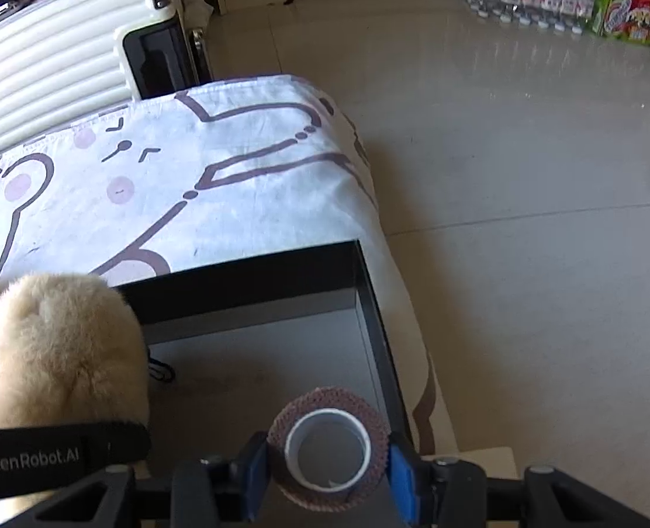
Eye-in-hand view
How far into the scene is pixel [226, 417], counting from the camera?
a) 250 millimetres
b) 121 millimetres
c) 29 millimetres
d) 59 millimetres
a)
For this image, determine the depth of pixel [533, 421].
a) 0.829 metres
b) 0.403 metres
b)
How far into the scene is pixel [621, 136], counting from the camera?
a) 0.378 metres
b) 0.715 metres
b)
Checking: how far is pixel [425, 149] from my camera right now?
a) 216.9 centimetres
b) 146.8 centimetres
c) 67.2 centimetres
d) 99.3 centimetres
c)
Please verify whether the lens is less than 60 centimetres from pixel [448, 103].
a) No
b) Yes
a)
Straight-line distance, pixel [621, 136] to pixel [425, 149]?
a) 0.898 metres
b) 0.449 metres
b)
